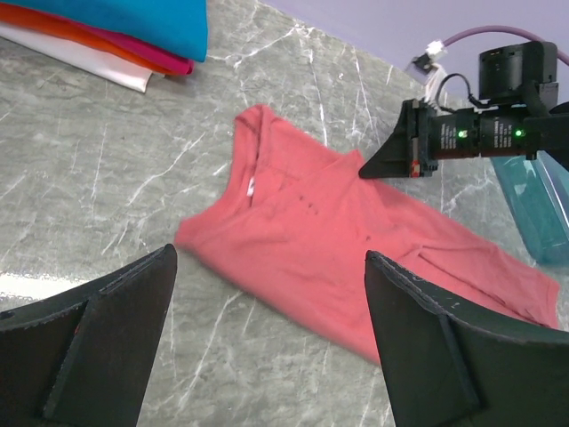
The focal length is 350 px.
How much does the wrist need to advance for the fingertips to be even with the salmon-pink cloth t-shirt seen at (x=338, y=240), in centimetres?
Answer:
18.4 cm
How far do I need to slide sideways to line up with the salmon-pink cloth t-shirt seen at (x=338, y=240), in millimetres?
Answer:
right 75 mm
